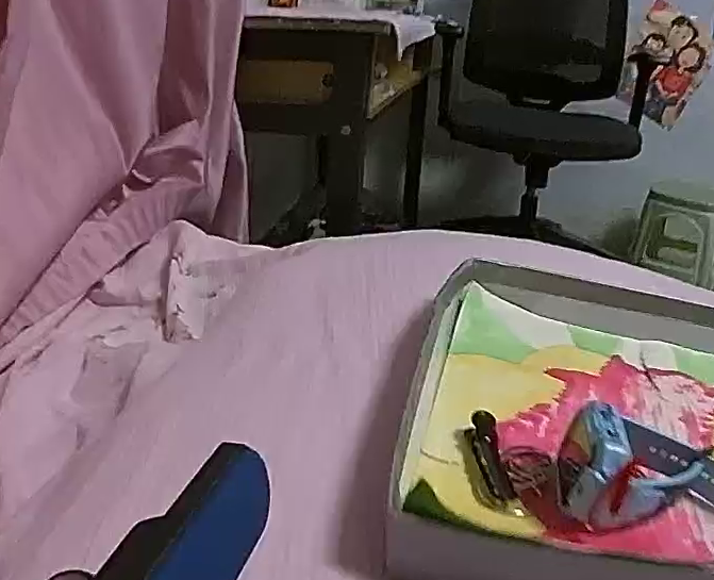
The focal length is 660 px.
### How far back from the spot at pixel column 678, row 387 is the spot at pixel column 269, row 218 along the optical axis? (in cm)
Around 146.0 centimeters.

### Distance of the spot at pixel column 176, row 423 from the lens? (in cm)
Around 29.7 centimeters.

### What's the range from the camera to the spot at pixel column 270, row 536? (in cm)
Around 23.1 centimeters.

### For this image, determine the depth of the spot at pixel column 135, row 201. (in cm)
Around 75.4 centimeters.

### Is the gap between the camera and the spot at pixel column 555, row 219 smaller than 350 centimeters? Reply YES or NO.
YES.

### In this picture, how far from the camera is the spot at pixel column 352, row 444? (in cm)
Around 28.5 centimeters.

